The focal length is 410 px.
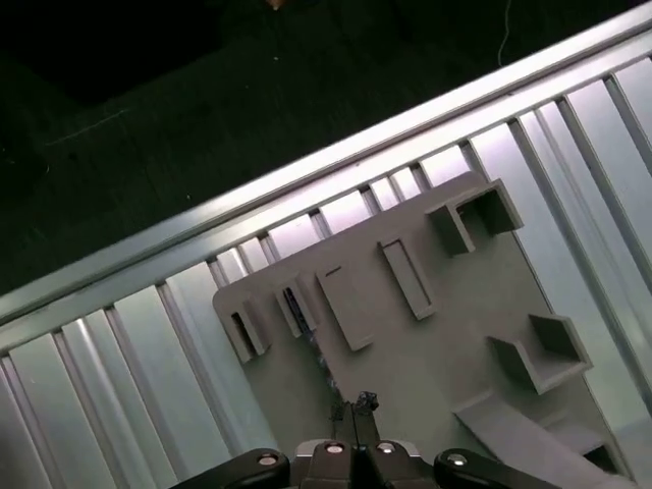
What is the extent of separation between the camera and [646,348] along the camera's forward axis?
28.4 centimetres

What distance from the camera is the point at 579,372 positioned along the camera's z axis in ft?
0.784

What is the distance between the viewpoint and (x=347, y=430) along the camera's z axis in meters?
0.136

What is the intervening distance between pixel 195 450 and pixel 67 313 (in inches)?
5.14

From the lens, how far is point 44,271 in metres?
1.082

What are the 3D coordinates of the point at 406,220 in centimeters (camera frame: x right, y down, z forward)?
(5.7, -2.0, 28.0)

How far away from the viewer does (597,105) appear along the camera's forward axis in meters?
0.293

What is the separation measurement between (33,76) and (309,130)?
0.770m

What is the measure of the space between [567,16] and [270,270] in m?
1.356

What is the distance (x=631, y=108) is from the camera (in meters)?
0.293

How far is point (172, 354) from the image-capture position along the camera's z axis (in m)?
0.279

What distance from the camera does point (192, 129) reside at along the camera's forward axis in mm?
1097

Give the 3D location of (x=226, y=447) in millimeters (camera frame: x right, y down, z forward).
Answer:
(-67, 136, 276)

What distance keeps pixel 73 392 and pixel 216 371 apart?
0.100 meters

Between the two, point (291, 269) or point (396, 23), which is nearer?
point (291, 269)

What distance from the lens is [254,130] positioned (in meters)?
1.101

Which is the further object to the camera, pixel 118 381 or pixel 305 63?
pixel 305 63

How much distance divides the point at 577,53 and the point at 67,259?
46.92 inches

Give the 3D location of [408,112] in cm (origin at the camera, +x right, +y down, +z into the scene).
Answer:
(6.0, -9.8, 28.9)

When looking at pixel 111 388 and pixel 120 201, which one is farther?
pixel 120 201

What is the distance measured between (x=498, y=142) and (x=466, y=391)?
17.8 centimetres
